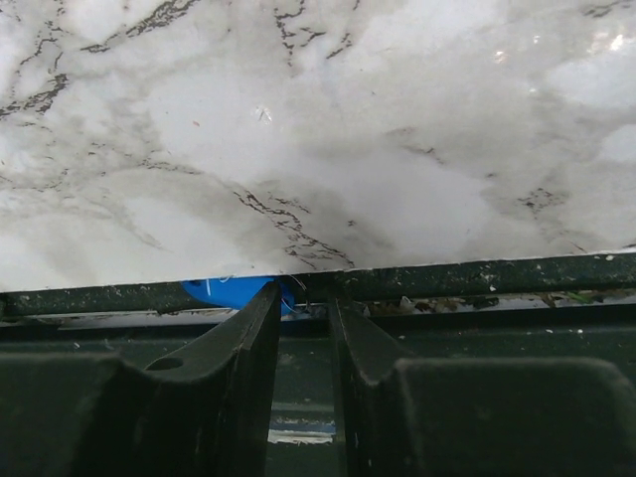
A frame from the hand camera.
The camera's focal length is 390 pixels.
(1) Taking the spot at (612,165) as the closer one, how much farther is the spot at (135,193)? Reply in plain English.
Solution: Seen from the camera, the spot at (135,193) lies further off than the spot at (612,165) by about 0.029m.
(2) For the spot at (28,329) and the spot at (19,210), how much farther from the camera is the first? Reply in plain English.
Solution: The front-to-back separation from the spot at (19,210) back to the spot at (28,329) is 0.063m.
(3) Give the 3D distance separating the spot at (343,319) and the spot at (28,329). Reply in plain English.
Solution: The actual distance between the spot at (343,319) and the spot at (28,329) is close to 0.181m.
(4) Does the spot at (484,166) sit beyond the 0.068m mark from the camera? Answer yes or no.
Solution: Yes
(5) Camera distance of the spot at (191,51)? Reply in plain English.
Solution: The spot at (191,51) has a depth from the camera of 0.092m.
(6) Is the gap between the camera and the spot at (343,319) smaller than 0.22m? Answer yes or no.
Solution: Yes
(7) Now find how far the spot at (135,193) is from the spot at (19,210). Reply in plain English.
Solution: The Euclidean distance from the spot at (19,210) to the spot at (135,193) measures 0.049m.
